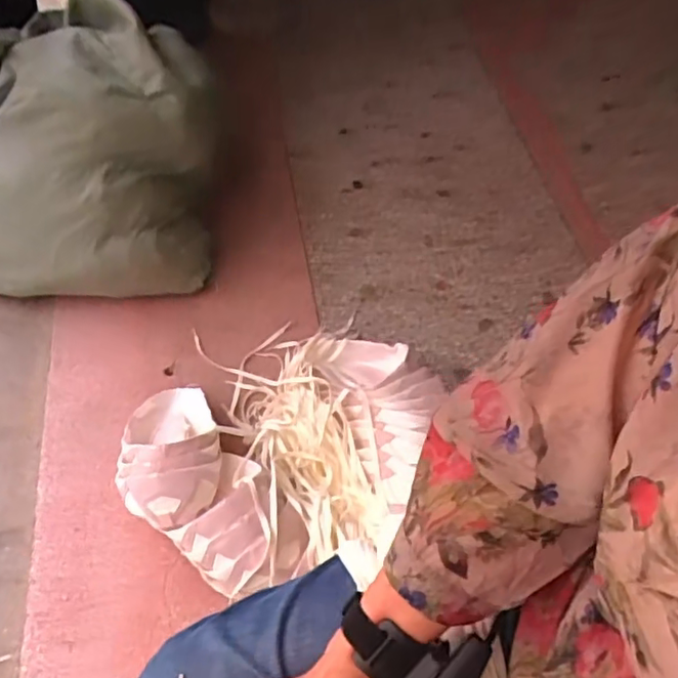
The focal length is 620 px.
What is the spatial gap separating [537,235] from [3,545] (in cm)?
116.0

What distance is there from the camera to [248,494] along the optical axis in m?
0.79

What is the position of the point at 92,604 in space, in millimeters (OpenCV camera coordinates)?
(-360, 388, 848)

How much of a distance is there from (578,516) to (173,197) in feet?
3.16

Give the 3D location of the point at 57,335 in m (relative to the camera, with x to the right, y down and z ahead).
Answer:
(-0.541, -0.006, 1.154)

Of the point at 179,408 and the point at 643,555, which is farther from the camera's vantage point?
the point at 179,408

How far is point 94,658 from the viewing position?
80.5 centimetres

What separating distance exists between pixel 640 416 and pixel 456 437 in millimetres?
131

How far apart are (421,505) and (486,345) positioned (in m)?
0.82

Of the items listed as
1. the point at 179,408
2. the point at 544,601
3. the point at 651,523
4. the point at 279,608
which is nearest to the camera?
the point at 651,523

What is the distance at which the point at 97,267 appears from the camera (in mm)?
1072

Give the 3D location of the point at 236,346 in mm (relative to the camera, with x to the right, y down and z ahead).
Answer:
(-200, 17, 1184)

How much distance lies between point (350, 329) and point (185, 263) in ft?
1.08

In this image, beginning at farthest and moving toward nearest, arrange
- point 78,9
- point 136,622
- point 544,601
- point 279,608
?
point 78,9 → point 136,622 → point 279,608 → point 544,601

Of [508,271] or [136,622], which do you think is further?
[508,271]

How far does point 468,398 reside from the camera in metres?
0.37

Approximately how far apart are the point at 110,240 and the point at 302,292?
1.250 ft

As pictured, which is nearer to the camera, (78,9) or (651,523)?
(651,523)

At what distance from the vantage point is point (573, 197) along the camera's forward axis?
1423 millimetres

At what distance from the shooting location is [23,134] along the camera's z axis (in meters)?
1.01

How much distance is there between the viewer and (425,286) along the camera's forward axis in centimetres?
125.2

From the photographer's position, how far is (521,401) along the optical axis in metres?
0.34

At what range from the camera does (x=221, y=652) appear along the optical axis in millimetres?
445
